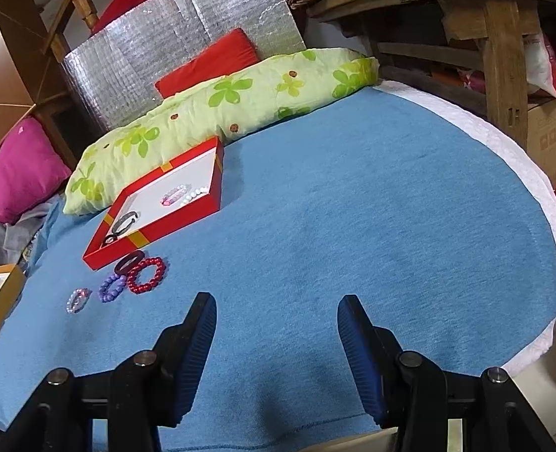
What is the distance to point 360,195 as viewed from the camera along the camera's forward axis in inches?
13.11

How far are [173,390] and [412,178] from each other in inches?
12.83

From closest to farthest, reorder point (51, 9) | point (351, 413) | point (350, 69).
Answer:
point (351, 413), point (350, 69), point (51, 9)

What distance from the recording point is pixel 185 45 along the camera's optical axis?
104.3 centimetres

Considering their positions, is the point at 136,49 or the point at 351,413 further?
the point at 136,49

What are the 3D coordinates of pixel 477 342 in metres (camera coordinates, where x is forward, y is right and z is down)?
(0.190, 0.155, 0.091)

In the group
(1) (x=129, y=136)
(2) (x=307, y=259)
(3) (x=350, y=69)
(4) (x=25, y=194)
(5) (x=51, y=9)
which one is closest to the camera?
(2) (x=307, y=259)

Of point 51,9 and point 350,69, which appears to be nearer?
point 350,69

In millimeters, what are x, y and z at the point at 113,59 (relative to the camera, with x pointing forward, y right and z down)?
(1024, -698, -704)

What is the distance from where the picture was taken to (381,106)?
1.676ft

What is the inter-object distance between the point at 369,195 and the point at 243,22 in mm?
1042

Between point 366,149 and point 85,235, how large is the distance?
0.64 metres

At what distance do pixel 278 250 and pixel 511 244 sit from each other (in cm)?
23.5

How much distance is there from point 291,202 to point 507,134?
520 millimetres

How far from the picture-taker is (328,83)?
1.982ft

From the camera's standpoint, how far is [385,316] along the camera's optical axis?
219mm

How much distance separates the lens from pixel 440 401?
0.06 meters

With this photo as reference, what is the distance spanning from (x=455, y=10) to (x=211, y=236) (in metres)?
0.56

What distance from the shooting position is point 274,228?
13.53 inches

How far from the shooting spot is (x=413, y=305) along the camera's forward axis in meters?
0.22

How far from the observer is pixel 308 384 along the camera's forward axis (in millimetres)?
214

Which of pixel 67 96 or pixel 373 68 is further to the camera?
pixel 67 96

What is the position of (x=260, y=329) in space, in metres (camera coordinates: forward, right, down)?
(0.255, -0.015, 0.090)
